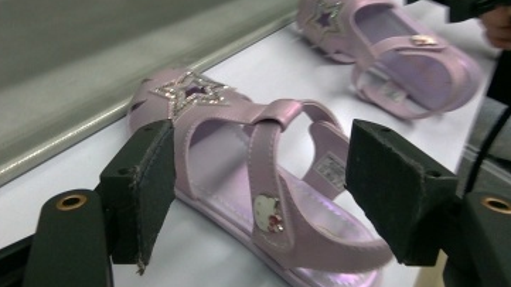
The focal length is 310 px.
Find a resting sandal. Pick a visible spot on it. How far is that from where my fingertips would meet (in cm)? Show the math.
Where the fingertips would meet: pixel (261, 140), depth: about 11.4 cm
Resting sandal: pixel (273, 208), depth: about 12.7 cm
Forward = object depth - fingertip depth = 12.7 - 11.4 = 1.3 cm
Right of the fingertips: about 0.6 cm
Down from the fingertips: about 2.9 cm
Distance = sqrt(forward^2 + right^2 + down^2) = sqrt(1.3^2 + 0.6^2 + 2.9^2) = 3.2 cm
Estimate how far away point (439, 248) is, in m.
0.072
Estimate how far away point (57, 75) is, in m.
0.232
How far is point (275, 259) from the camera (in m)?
0.140
